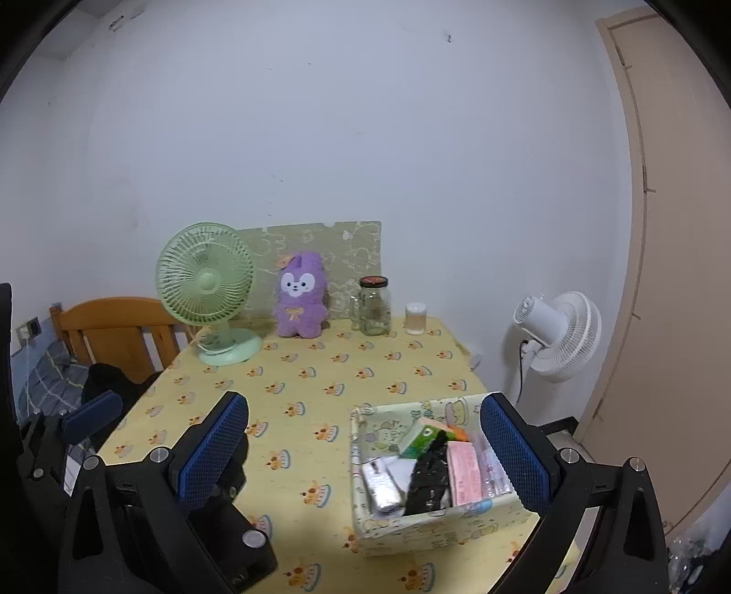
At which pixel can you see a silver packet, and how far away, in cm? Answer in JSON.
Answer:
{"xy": [382, 487], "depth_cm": 22.3}

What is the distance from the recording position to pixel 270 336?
740 mm

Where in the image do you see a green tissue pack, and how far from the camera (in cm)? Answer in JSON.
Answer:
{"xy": [423, 439], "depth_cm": 30.0}

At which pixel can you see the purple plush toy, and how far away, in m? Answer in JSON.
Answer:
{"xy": [302, 297], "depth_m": 0.696}

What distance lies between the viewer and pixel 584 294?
0.848 m

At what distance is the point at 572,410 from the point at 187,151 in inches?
75.13

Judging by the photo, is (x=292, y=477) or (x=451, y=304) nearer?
(x=292, y=477)

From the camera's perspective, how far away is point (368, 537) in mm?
175

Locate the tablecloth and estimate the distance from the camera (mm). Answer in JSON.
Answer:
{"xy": [320, 379], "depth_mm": 548}

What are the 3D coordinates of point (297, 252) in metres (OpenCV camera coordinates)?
(-0.182, -0.174, 0.758)

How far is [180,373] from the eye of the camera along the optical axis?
55.1 centimetres

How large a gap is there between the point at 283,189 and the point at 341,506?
727mm

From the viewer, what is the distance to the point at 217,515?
0.244 ft

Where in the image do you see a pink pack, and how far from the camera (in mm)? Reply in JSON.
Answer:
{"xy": [464, 473], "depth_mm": 252}

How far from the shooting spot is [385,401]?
0.480 m

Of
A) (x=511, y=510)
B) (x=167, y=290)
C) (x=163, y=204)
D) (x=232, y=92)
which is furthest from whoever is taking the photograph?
(x=163, y=204)

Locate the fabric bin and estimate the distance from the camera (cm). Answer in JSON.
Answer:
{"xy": [411, 526], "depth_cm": 17.9}

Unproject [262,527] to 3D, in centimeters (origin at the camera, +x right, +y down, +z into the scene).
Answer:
(-11.9, 25.1, 24.8)

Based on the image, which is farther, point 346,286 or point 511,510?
point 346,286

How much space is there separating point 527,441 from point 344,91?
33.06 inches

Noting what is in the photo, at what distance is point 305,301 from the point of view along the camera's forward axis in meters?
0.699

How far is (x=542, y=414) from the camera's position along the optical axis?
41.94 inches

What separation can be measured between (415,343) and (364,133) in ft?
1.880
